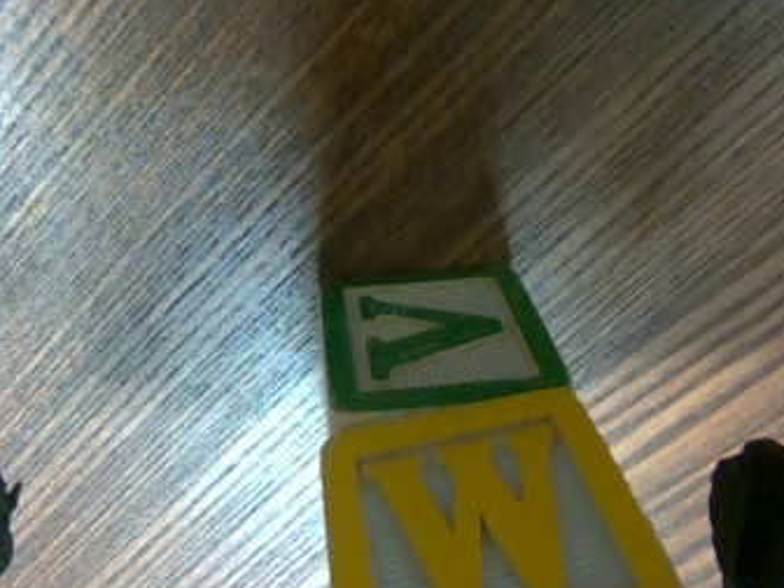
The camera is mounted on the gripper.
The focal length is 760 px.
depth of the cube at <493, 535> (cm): 7.2
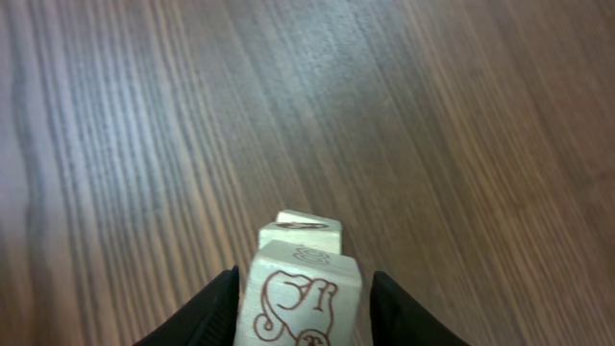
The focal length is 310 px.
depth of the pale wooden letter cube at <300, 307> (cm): 8.2
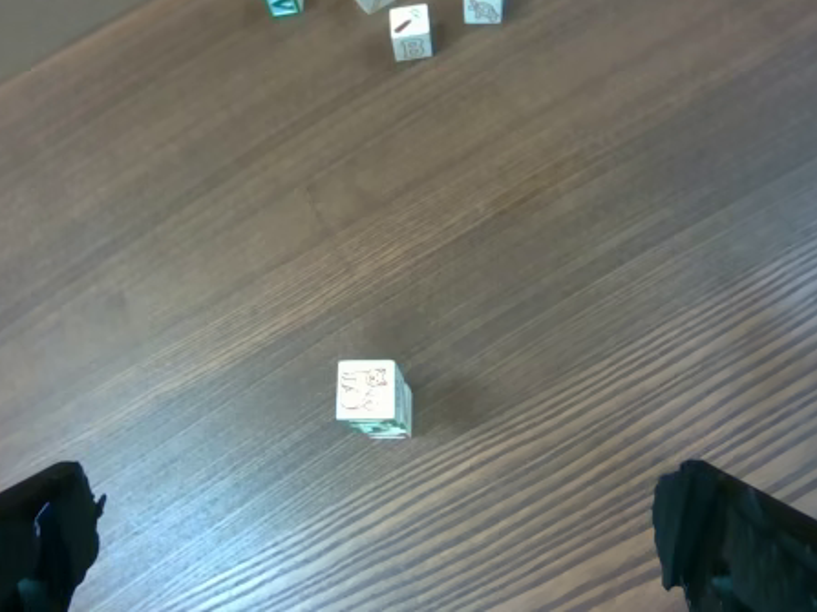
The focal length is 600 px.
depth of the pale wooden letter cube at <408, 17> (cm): 46.6
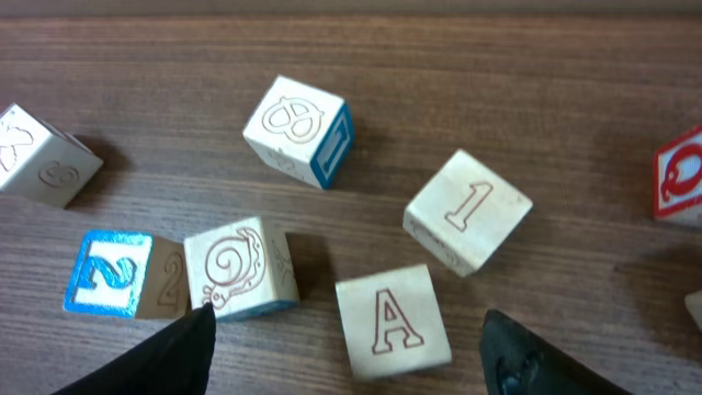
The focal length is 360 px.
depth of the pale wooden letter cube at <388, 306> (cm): 11.1
